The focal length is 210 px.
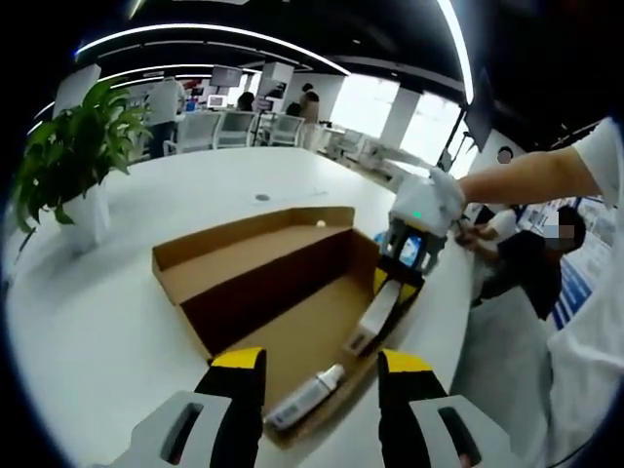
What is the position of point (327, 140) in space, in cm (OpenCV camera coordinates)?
(10.4, -271.9, 435.5)

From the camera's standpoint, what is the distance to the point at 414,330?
0.329m

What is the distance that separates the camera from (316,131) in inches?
118.49

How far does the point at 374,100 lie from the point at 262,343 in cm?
556.3

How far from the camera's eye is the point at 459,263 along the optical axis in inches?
23.80

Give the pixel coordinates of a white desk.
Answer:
[107,313]

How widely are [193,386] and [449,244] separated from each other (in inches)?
34.33

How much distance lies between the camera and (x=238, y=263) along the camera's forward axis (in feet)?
0.783

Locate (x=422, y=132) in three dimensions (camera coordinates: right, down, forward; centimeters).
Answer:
(228.5, -281.7, 368.1)

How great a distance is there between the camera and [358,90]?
399.0 centimetres

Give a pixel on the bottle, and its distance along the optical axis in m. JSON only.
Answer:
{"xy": [307, 399], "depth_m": 0.175}

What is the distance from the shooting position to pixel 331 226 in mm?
377

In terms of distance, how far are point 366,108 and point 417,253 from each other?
5.409 metres

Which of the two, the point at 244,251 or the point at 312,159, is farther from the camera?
the point at 312,159

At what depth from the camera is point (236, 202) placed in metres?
0.487

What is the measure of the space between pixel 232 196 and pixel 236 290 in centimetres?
38.8

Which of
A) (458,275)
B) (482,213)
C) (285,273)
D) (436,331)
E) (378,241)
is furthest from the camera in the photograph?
(482,213)

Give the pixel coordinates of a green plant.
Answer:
(69,156)

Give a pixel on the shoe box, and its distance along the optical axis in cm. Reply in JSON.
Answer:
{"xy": [262, 283], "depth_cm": 24.0}

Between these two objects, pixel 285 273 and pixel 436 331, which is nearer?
pixel 285 273

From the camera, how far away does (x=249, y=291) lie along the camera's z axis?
0.743ft

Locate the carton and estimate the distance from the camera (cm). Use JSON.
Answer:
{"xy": [374, 314], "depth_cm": 25.3}
